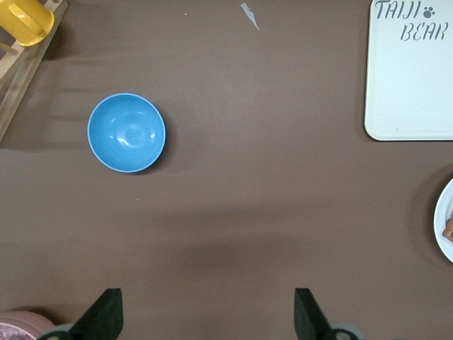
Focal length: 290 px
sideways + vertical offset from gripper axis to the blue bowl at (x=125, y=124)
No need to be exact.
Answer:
18 cm to the left, 14 cm up
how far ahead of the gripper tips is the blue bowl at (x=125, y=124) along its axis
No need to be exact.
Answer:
38 cm
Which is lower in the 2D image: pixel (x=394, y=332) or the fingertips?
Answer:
pixel (x=394, y=332)
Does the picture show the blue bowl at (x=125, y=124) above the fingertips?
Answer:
yes
